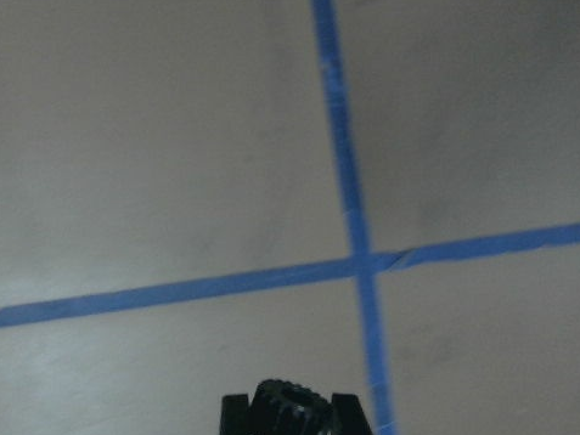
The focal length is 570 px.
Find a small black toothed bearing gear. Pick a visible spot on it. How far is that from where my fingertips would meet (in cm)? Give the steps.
Where the fingertips would meet: at (289, 430), depth ≈ 16.0 cm
Small black toothed bearing gear: at (290, 416), depth ≈ 14.2 cm
Ahead = object depth − fingertip depth = 14.2 − 16.0 = -1.8 cm
Right of the fingertips ≈ -0.1 cm
Down from the fingertips ≈ -1.0 cm
Total distance = √(ahead² + right² + down²) = √((-1.8)² + (-0.1)² + (-1.0)²) = 2.1 cm
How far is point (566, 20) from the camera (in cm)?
25.5
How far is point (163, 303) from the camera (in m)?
0.272
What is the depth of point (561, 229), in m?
0.271
